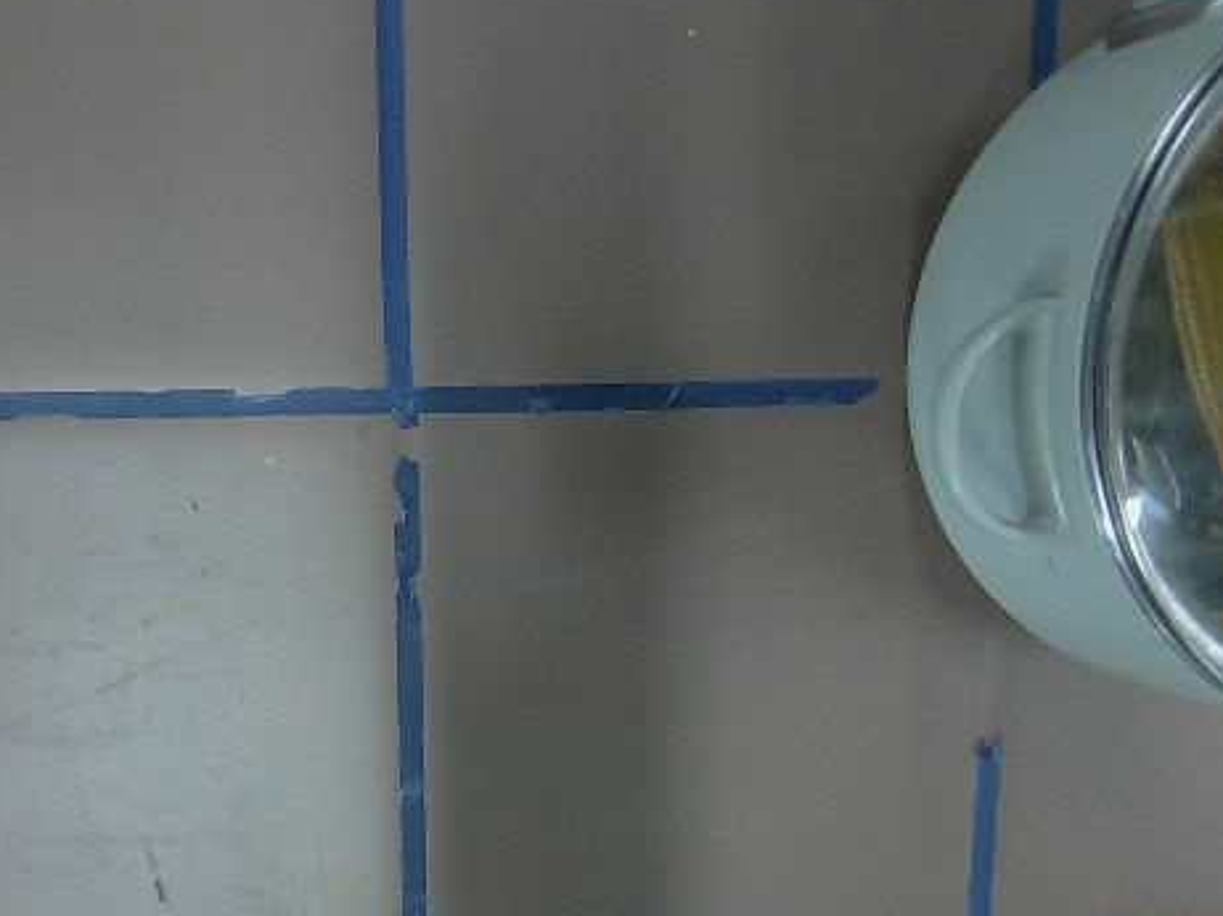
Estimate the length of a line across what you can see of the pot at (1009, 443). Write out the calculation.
True size: about 21.0 cm
Opposite edges: (1105, 38), (1105, 668)
Size in the image = 668 - 38 = 630 px
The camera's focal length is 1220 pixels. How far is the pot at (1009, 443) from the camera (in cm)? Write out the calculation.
Depth = focal length * true size / size in the image = 1220 * 21.0 / 630 = 40.7 cm
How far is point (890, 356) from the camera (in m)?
0.472
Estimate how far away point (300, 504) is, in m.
0.467
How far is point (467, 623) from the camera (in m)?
0.481
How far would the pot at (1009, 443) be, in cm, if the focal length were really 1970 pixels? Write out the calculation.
Depth = focal length * true size / size in the image = 1970 * 21.0 / 630 = 65.7 cm
